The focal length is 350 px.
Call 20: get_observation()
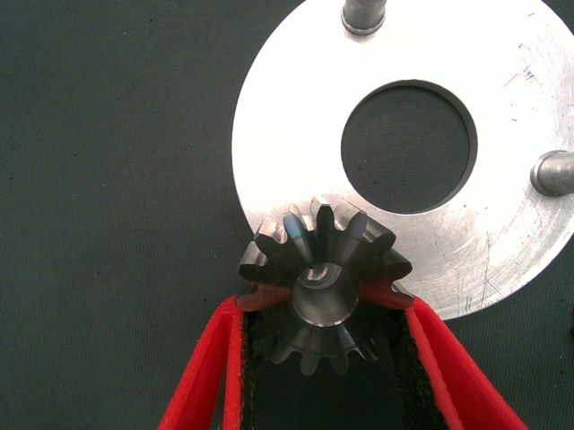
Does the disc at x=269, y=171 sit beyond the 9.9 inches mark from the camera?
no
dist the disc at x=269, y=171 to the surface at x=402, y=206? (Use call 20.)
Approximately 2.2 inches.
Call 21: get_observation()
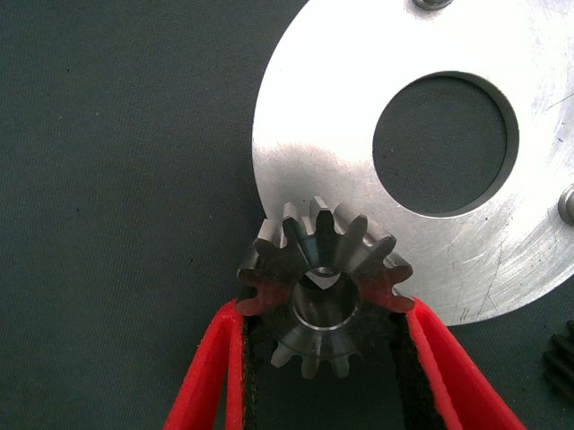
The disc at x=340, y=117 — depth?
Somewhere near 5.0 inches.
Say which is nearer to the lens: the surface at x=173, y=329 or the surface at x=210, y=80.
I'd say the surface at x=210, y=80.
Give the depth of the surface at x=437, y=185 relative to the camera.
Around 5.2 inches.
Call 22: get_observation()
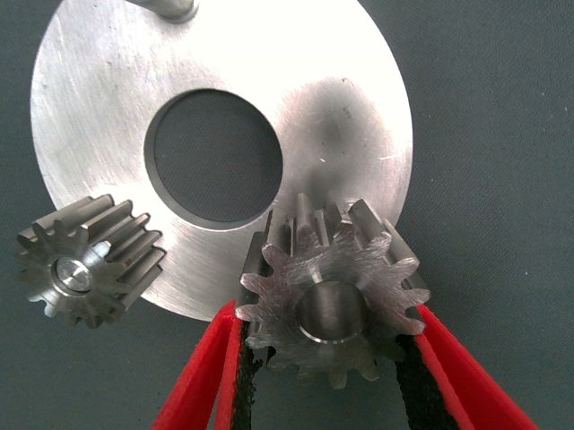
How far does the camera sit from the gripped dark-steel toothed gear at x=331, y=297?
Maybe 3.0 inches.
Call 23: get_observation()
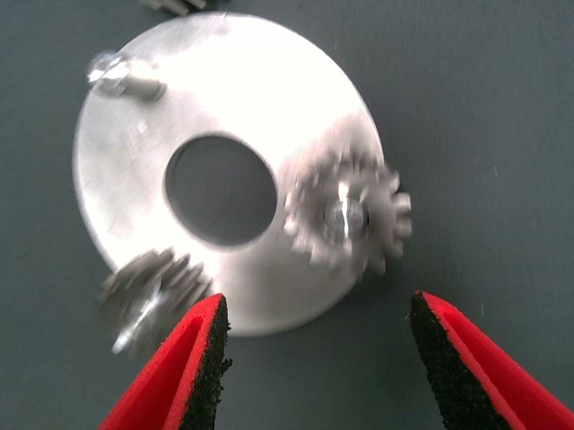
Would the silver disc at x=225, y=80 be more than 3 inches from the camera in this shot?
yes
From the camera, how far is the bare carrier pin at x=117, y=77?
4.8 inches from the camera.
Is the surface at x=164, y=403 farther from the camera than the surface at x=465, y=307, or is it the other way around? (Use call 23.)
The surface at x=465, y=307 is further.
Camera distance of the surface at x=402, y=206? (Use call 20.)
5.6 inches, roughly.
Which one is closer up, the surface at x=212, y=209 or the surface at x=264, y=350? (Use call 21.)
Closer: the surface at x=264, y=350
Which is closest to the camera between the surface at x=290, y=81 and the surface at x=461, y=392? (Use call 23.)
The closer one is the surface at x=461, y=392.
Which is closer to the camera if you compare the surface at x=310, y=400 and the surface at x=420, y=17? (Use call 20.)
Should be the surface at x=420, y=17.
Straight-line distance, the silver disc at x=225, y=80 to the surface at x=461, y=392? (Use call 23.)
About 5.1 inches apart.
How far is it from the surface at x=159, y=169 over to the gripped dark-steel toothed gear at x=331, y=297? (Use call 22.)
It comes to 3.6 inches.
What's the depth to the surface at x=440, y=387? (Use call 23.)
3.1 inches, roughly.
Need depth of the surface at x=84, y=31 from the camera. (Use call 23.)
The surface at x=84, y=31 sits about 5.8 inches away.
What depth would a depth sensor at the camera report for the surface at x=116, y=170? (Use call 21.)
It's roughly 5.5 inches from the lens.
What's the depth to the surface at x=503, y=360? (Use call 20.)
The surface at x=503, y=360 sits about 5.6 inches away.
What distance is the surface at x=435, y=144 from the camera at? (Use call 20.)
5.5 inches.
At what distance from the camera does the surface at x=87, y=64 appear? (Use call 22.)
4.6 inches or so.
